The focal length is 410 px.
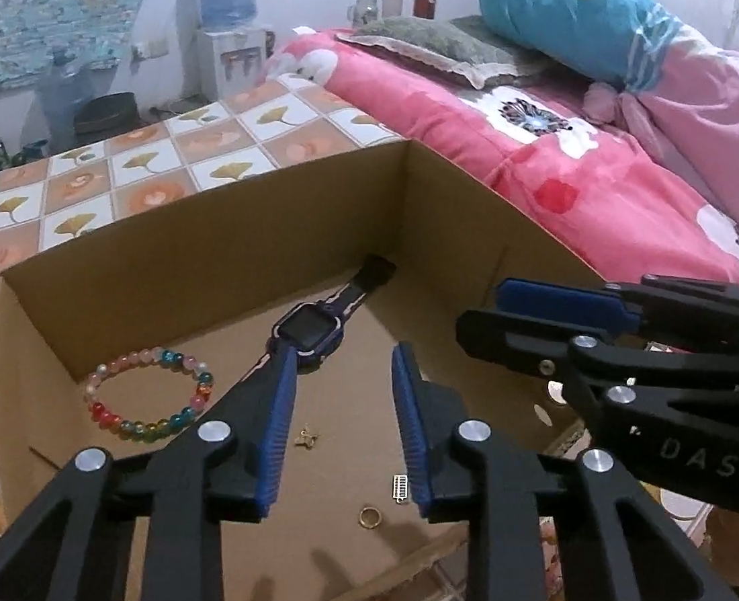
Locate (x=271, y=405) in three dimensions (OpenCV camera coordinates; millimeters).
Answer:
(-22, 25, 91)

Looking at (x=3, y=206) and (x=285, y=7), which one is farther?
(x=285, y=7)

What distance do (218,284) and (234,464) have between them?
219mm

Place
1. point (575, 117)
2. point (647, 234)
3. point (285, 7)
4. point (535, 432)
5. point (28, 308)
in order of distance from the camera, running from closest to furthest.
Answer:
point (28, 308), point (535, 432), point (647, 234), point (575, 117), point (285, 7)

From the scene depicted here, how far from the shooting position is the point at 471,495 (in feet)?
0.222

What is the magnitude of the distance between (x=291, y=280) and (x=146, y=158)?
1.036 ft

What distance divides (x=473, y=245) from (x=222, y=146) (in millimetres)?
366

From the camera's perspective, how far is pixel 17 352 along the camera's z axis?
160mm

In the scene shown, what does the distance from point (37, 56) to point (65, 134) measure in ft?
1.299

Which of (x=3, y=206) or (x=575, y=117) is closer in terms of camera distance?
(x=3, y=206)

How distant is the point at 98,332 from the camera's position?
9.24 inches

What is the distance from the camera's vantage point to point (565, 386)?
4.28 inches

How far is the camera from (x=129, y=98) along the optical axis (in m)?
1.266

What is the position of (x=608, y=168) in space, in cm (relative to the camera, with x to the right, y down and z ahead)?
(31.5, -16.2, 45.4)

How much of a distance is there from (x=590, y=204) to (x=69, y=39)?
1.940 metres

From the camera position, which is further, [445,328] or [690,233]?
[690,233]

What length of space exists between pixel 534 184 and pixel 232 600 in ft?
1.466

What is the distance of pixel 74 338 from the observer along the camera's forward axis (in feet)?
0.739

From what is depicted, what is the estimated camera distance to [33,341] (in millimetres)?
190

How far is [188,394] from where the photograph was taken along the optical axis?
0.836 feet

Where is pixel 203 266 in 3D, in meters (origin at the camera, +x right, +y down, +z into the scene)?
(-0.109, -0.021, 0.256)

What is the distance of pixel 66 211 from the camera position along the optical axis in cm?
37.5

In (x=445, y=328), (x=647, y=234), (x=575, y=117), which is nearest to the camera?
(x=445, y=328)
